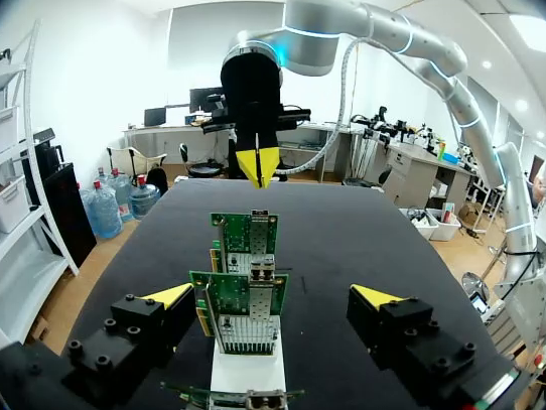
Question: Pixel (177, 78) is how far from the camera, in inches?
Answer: 94.5 in

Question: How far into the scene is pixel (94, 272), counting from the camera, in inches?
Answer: 41.2 in

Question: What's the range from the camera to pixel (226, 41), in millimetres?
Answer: 2192 mm

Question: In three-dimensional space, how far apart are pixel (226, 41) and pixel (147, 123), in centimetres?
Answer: 150.9 cm

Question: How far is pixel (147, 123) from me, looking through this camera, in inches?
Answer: 85.0 in

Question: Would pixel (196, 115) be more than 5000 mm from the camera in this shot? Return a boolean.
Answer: false

